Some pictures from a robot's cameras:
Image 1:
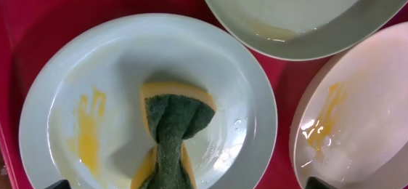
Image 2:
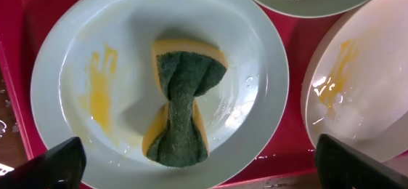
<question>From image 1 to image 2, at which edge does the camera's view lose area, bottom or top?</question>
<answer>top</answer>
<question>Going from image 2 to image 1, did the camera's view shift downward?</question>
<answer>no</answer>
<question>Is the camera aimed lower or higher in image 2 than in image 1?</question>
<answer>lower</answer>
